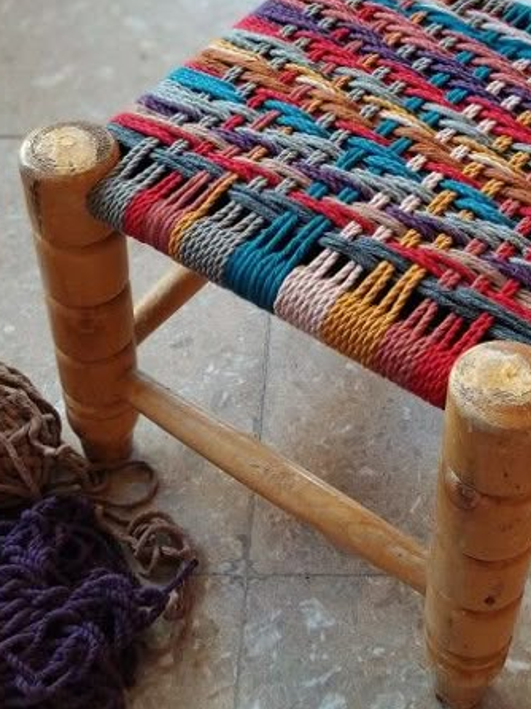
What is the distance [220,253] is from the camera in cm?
72

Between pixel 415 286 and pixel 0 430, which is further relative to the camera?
pixel 0 430

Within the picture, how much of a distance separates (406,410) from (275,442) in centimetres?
11

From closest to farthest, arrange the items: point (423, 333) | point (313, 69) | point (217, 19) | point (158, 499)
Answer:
point (423, 333), point (313, 69), point (158, 499), point (217, 19)

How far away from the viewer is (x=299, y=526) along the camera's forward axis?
3.16 ft

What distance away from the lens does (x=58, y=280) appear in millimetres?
834

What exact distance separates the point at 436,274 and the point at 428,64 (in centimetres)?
18

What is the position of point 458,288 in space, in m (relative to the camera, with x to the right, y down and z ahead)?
(0.10, -0.03, 0.69)

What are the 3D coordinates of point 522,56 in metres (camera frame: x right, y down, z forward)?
(0.16, -0.19, 0.82)

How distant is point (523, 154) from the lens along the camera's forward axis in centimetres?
75

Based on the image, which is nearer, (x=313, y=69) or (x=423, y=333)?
(x=423, y=333)

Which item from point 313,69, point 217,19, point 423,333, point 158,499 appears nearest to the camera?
point 423,333

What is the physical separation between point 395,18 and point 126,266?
0.79 feet

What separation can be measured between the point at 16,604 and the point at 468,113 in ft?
1.38

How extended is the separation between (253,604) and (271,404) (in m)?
0.18

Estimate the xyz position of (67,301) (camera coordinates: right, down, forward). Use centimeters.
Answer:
(-13, -3, 85)

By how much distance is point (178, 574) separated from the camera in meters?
0.92

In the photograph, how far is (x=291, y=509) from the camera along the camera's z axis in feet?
2.74

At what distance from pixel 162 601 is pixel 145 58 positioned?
0.67m

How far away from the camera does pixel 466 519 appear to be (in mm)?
678

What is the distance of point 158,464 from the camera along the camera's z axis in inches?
39.5

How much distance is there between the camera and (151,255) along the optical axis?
1.17 metres

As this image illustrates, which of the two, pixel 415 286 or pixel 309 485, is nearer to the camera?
pixel 415 286
